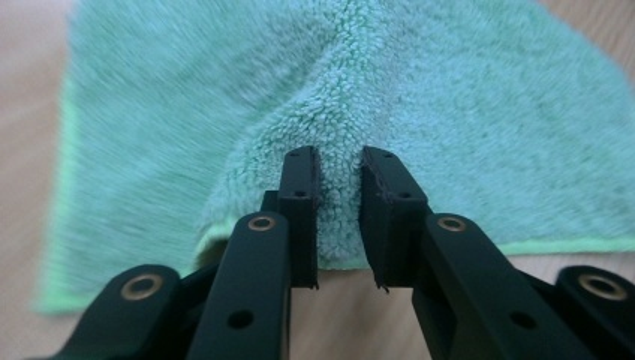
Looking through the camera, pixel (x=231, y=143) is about 11 cm away.
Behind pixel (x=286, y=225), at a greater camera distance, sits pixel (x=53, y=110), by 5 cm.
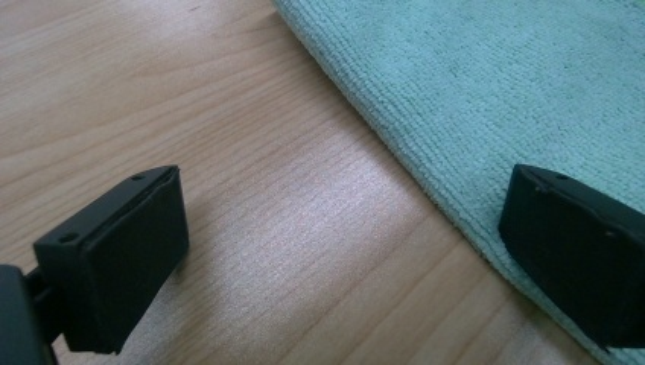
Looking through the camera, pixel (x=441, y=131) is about 10 cm away.
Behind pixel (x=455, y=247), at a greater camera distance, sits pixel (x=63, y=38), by 3 cm.
